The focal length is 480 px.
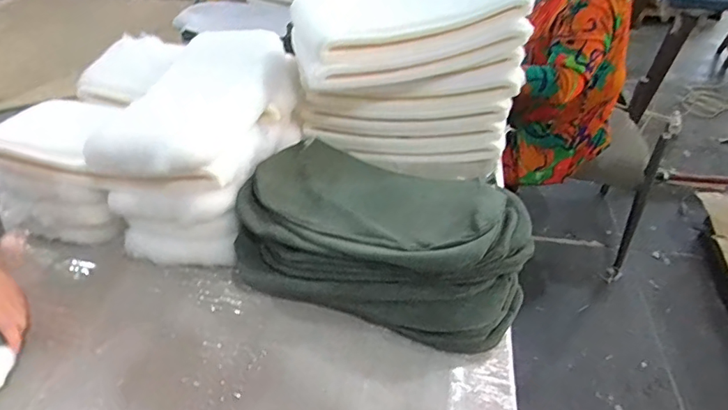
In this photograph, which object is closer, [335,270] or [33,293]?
[335,270]

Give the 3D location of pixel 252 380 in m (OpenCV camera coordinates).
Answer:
(-0.171, 0.269, 0.730)

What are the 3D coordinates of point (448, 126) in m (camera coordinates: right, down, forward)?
(0.192, -0.178, 1.078)

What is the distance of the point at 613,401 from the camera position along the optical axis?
4.807ft

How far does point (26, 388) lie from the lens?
2.348 ft

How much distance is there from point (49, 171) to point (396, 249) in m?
0.62

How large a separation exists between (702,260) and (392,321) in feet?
5.29

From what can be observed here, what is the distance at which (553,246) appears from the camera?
190.8cm

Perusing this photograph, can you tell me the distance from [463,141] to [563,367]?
0.92 m

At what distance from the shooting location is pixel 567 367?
5.080ft

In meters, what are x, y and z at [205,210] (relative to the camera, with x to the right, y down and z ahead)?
(-0.264, 0.009, 0.790)

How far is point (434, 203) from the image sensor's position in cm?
87.5

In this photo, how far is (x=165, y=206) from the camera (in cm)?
78.8

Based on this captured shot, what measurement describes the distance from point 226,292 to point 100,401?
0.24 meters

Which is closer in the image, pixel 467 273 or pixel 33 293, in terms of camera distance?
pixel 467 273

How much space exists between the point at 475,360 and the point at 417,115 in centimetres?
55.0

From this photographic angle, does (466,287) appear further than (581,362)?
No

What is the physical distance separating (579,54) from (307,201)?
2.799 ft

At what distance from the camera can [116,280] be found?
2.886 feet

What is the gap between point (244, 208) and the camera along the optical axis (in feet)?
2.73

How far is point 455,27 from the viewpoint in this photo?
972 millimetres

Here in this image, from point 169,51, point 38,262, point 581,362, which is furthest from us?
point 581,362

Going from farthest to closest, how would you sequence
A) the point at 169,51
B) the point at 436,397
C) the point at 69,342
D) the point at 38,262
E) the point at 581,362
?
1. the point at 581,362
2. the point at 169,51
3. the point at 38,262
4. the point at 69,342
5. the point at 436,397
